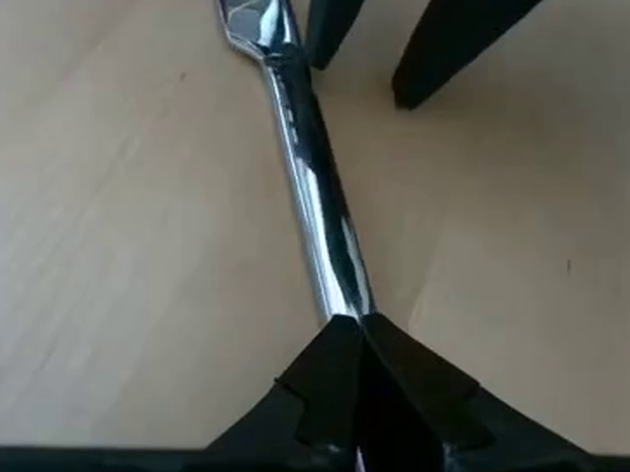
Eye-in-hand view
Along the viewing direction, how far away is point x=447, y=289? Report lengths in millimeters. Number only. 121
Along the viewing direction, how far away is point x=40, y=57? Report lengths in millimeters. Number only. 115
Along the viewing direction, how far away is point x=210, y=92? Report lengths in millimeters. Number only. 123
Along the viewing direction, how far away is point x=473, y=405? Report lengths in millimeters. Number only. 68
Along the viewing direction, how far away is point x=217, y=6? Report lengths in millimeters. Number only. 134
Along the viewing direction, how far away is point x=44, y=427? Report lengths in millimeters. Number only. 85
